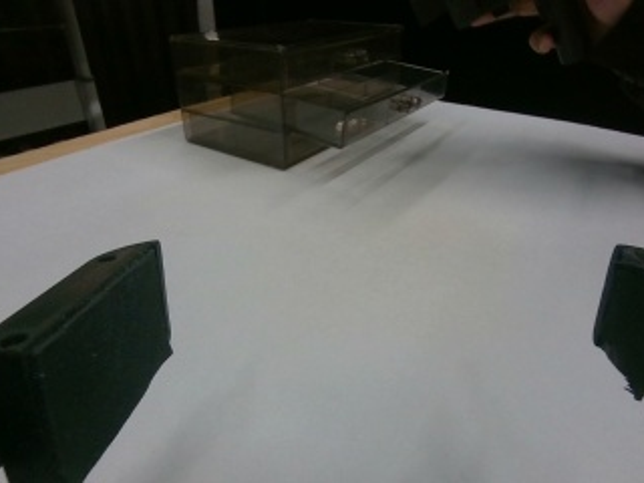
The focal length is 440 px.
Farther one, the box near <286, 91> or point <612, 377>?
box near <286, 91>
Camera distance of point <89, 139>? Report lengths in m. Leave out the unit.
0.478
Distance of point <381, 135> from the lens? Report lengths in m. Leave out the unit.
0.491
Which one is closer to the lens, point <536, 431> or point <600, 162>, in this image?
point <536, 431>
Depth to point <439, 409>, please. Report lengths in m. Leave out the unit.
0.186
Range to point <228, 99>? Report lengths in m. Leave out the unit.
0.405
